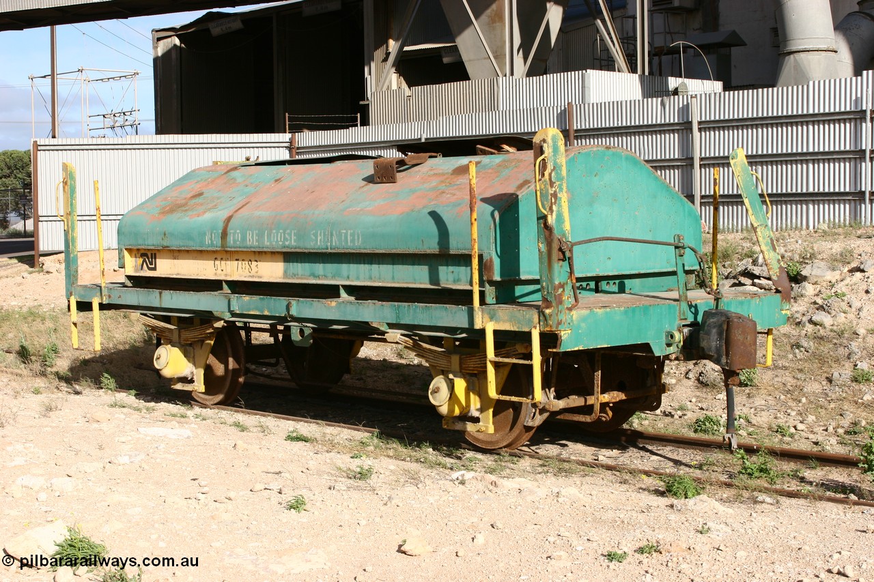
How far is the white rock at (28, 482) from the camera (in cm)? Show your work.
Opposite edges: (16, 479), (45, 485)
Actual size ≈ 20.5 cm
Size in pixels = √((45 − 16)² + (485 − 479)²) = 30 px
Focal length ≈ 940 px
Depth = focal length × actual size / size in pixels = 940 × 20.5 / 30 = 642.3 cm
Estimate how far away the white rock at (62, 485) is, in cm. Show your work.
Opposite edges: (50, 485), (75, 484)
Actual size ≈ 17.0 cm
Size in pixels = √((75 − 50)² + (485 − 484)²) = 25 px
Depth = focal length × actual size / size in pixels = 940 × 17.0 / 25 = 639.2 cm
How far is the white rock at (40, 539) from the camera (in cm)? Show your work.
Opposite edges: (5, 550), (67, 529)
Actual size ≈ 36.9 cm
Size in pixels = √((67 − 5)² + (550 − 529)²) = 65 px
Depth = focal length × actual size / size in pixels = 940 × 36.9 / 65 = 533.6 cm
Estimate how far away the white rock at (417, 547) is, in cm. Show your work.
Opposite edges: (398, 548), (432, 548)
Actual size ≈ 19.2 cm
Size in pixels = 432 − 398 = 34 px
Depth = focal length × actual size / size in pixels = 940 × 19.2 / 34 = 530.8 cm
